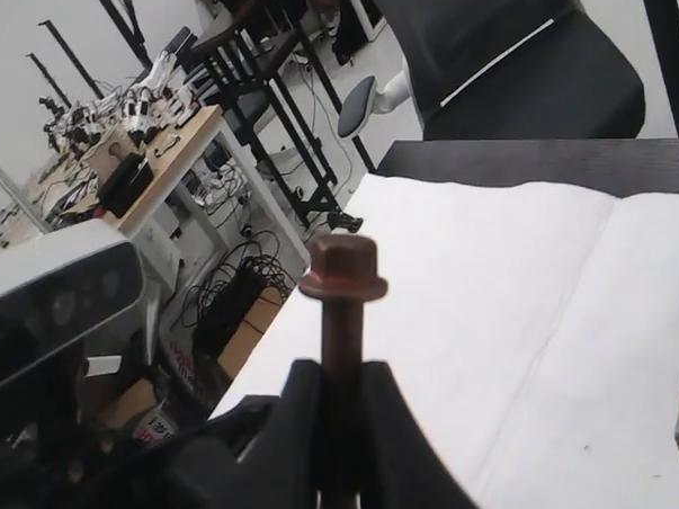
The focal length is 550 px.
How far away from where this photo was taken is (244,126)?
2345 millimetres

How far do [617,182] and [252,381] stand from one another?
0.41m

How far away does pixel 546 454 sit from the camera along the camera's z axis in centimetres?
36.9

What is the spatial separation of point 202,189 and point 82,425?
94.30 inches

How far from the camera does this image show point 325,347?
0.363 ft

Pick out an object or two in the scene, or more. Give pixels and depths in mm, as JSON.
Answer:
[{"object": "gripped bolt", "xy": [340, 283], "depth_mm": 109}]

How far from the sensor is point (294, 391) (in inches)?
4.13

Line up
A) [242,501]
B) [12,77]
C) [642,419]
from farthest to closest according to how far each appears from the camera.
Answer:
[12,77], [642,419], [242,501]

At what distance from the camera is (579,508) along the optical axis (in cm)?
33.7

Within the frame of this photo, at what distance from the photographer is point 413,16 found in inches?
46.57

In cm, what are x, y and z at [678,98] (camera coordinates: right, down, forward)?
(89.2, -41.1, 144.4)

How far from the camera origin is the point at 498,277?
489 millimetres

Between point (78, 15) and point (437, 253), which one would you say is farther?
point (78, 15)

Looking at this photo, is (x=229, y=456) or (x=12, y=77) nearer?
(x=229, y=456)

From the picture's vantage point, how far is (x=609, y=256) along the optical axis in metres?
0.44

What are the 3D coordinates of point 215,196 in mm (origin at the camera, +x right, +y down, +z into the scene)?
(-539, -253, 2430)

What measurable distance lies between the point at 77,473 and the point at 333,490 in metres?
0.10

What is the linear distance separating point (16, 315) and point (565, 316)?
14.70 inches
